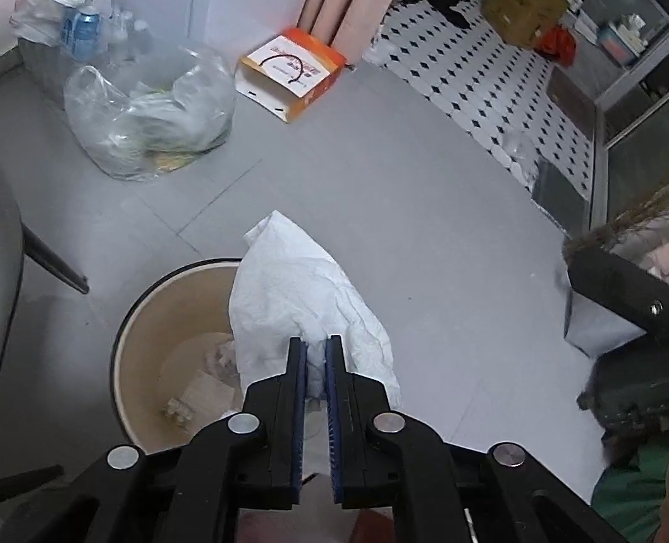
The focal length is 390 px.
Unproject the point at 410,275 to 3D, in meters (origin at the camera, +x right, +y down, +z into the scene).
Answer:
(0.192, 0.010, 0.968)

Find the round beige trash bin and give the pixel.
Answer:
(162, 325)

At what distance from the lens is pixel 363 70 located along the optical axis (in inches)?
47.34

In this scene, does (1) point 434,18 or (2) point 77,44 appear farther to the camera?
(1) point 434,18

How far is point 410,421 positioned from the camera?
0.081 m

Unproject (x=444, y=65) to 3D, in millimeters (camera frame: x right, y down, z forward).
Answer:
(473, -849, 1413)

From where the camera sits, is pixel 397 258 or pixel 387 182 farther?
pixel 387 182

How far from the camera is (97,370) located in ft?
2.103

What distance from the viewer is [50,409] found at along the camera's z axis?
0.574m

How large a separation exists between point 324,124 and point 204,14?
47.8cm

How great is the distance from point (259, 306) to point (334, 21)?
1136 millimetres

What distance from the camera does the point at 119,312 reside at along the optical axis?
694mm

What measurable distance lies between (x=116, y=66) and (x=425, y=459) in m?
0.911

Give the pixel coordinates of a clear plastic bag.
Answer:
[155,115]

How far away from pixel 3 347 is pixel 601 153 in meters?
2.367

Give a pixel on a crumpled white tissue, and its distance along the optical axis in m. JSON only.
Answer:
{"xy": [293, 288], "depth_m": 0.130}

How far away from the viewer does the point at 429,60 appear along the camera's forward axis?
1.386m

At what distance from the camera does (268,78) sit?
2.992 feet

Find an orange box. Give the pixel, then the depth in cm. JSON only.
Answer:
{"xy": [293, 72], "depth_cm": 93.7}

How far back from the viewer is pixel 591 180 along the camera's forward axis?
1.543 meters
